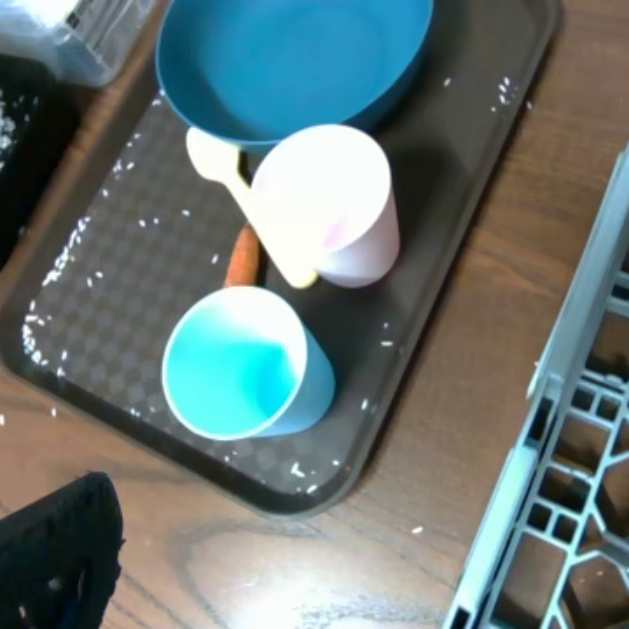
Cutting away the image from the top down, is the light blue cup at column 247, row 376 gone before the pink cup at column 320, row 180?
no
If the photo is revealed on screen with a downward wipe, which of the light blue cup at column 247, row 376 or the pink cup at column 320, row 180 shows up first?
the pink cup
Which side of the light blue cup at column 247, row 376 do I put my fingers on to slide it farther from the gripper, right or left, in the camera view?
right
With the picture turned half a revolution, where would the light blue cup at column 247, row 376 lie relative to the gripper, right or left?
right
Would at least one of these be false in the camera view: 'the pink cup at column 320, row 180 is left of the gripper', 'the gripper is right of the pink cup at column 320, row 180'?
no
